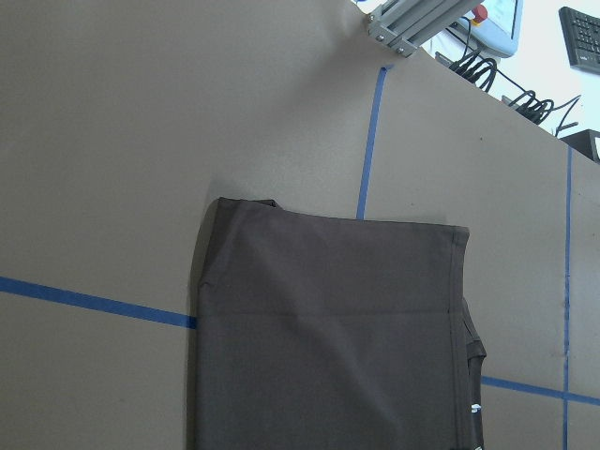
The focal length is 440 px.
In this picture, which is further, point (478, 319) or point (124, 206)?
point (478, 319)

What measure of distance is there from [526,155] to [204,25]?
511mm

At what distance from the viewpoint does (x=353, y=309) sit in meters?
0.460

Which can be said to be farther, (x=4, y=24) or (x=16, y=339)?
(x=4, y=24)

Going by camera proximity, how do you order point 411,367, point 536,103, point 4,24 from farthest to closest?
point 536,103 > point 411,367 > point 4,24

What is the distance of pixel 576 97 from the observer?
0.908 meters

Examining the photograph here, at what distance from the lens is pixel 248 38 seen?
1.481 ft

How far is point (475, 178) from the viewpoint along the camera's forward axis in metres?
0.599

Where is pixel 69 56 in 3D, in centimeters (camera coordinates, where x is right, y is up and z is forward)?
(-19.1, 14.2, 36.0)

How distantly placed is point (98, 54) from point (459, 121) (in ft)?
1.492

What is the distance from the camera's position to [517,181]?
0.647 m

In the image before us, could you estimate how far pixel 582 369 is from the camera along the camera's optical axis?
0.653 meters

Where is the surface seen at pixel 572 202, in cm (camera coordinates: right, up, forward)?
(44.7, 4.2, 71.5)

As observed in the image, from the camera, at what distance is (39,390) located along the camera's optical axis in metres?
0.312

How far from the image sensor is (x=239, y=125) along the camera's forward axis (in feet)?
1.409

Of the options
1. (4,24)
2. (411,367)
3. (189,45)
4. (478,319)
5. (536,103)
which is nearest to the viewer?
(4,24)

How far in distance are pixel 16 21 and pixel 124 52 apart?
0.082 metres

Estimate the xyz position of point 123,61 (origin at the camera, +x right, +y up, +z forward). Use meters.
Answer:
(-0.155, 0.146, 0.382)

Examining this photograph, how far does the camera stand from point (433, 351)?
19.90 inches

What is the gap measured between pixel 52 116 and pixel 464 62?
66.4 centimetres

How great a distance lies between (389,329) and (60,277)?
0.326 meters

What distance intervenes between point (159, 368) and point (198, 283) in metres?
0.076

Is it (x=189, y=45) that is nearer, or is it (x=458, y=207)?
(x=189, y=45)
